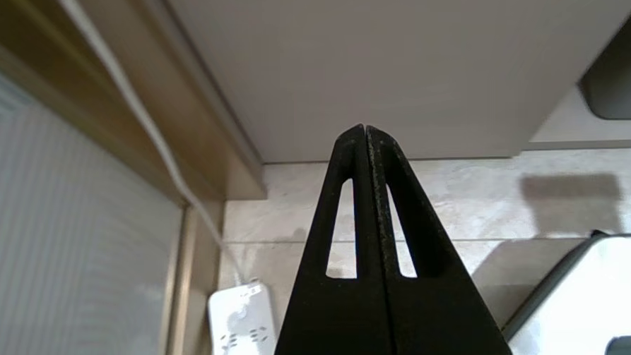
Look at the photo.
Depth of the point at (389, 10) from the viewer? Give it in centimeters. 38.0
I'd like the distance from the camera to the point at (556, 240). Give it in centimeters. 65.9
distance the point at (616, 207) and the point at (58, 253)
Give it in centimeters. 71.7
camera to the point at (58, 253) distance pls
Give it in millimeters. 369
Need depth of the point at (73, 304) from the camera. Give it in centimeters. 38.9
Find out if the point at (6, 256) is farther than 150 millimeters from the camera Yes
